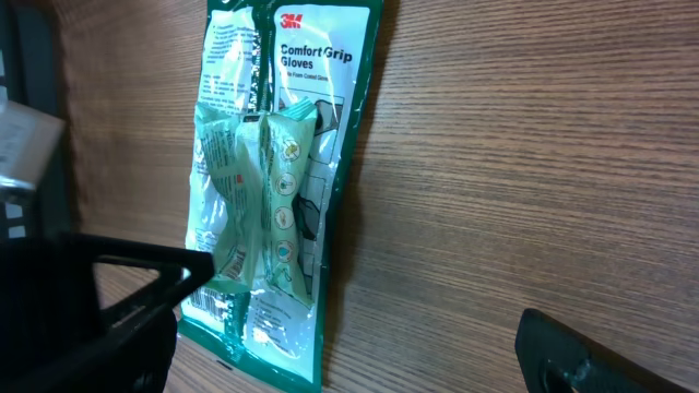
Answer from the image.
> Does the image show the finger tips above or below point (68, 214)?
below
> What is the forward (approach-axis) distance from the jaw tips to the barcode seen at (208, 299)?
about 14.0 centimetres
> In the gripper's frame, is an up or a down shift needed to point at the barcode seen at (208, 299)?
down
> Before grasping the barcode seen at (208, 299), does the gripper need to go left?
yes
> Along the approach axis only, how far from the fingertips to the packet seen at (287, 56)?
about 15.5 centimetres
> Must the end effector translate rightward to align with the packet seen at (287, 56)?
no
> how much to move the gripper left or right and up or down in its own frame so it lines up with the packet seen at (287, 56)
3.6 centimetres to the left, 5.9 centimetres up
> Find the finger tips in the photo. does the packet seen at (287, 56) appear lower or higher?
higher
